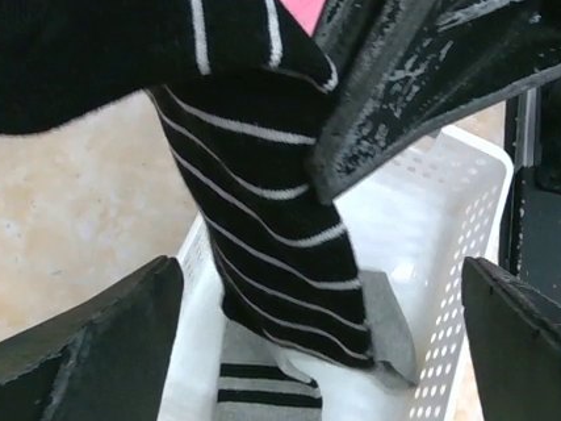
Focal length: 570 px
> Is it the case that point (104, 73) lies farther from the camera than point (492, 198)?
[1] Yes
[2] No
2
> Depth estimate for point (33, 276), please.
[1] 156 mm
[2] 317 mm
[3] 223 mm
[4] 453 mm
4
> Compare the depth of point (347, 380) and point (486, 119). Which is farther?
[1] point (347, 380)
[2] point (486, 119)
2
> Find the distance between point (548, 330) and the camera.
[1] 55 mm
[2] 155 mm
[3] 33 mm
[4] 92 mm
4
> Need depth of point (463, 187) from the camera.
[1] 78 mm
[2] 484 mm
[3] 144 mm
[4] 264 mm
2
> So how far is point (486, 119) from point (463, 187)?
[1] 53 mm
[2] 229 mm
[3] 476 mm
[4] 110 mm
4
